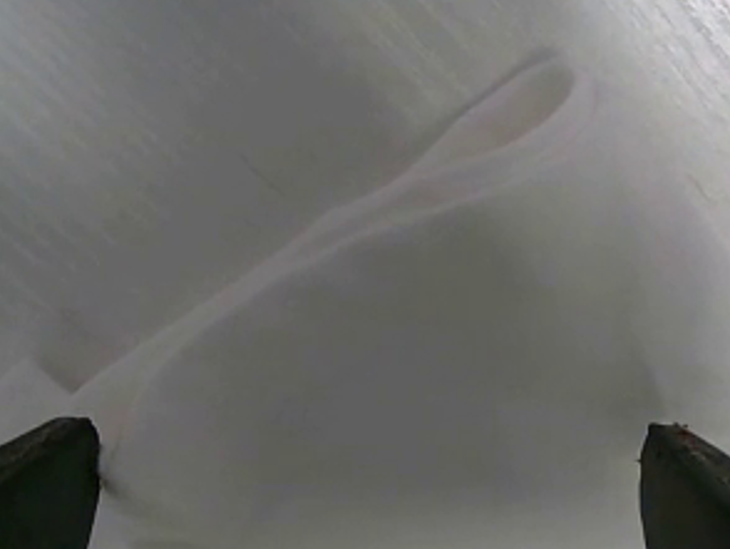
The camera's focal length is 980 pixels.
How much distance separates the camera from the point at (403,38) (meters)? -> 0.144 m
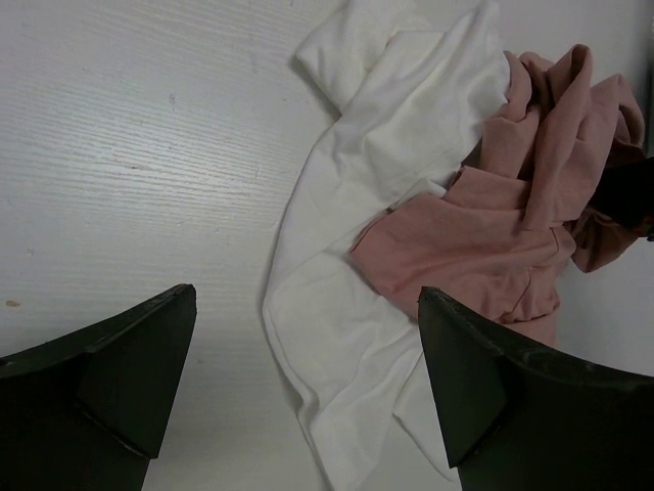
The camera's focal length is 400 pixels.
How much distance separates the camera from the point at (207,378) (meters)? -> 0.270 m
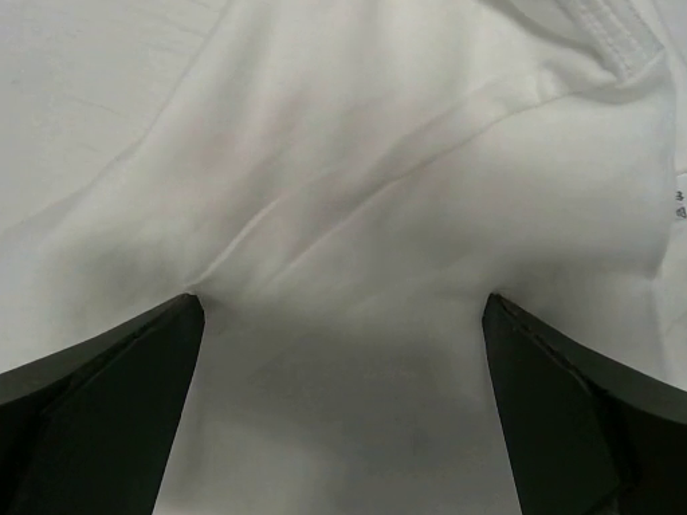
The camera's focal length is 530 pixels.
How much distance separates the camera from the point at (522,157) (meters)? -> 0.140 m
